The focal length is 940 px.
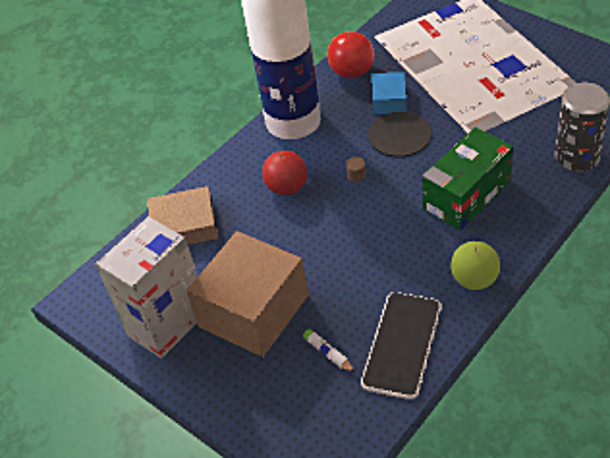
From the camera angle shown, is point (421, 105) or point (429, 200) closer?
point (429, 200)

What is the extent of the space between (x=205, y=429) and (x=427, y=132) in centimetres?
57.2

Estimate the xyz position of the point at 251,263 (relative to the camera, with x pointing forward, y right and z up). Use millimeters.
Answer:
(1207, -67, -44)

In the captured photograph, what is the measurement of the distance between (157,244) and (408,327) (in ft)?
1.089

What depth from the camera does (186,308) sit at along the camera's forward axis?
1.219 metres

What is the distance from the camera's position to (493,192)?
1.326 m

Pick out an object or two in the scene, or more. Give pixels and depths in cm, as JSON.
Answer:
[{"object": "phone", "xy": [402, 346], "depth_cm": 118.4}, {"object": "coaster", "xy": [400, 134], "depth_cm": 143.7}, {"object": "box", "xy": [249, 292], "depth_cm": 117.7}]

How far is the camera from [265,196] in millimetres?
1390

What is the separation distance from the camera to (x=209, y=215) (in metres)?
1.336

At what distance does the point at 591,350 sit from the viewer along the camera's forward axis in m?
1.976

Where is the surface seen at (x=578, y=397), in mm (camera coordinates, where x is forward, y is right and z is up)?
(1910, 563, -347)

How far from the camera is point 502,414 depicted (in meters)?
1.906

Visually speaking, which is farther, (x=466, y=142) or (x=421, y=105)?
(x=421, y=105)

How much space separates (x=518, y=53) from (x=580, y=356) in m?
0.748

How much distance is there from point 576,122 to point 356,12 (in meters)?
1.641

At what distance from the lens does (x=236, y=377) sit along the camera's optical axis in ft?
3.917

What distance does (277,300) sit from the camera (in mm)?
1183
